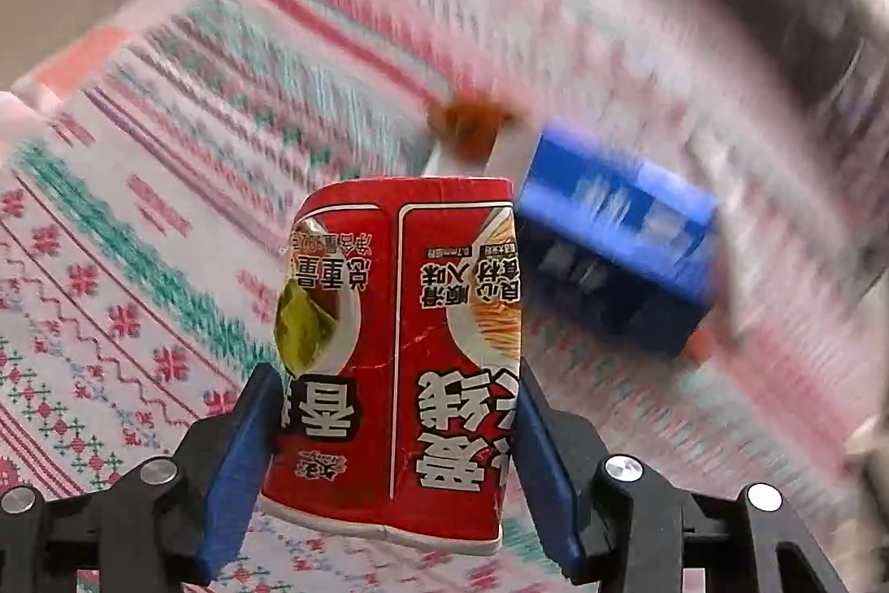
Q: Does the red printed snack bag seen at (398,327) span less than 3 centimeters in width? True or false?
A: False
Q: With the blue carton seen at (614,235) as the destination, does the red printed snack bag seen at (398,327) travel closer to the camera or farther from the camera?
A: Farther
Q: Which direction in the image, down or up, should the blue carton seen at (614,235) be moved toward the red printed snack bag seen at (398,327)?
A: Down
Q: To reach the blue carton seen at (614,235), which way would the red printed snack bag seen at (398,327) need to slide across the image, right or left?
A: Right
